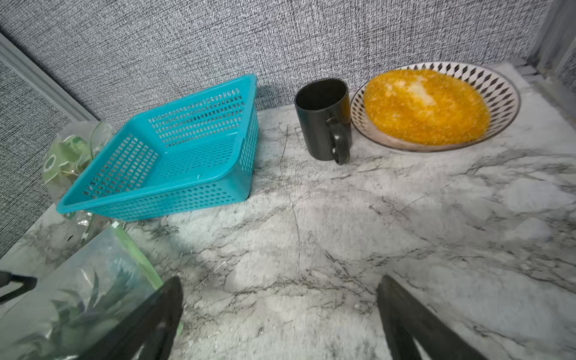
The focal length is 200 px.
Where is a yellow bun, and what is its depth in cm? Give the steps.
Pixel: (423, 106)
Edge pixels: (427, 69), (427, 144)
Size in the image = 144 - 69 = 75 px
Actual size: about 10.1 cm
Depth = focal length * actual size / size in the image = 200 * 10.1 / 75 = 26.9 cm
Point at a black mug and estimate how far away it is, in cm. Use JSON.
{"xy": [321, 100], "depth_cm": 34.3}
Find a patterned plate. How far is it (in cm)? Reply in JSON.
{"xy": [499, 93], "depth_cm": 28.2}
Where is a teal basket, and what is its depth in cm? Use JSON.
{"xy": [175, 163], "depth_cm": 50.8}
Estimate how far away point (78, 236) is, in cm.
46.7
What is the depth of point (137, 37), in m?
0.51
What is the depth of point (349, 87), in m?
0.48
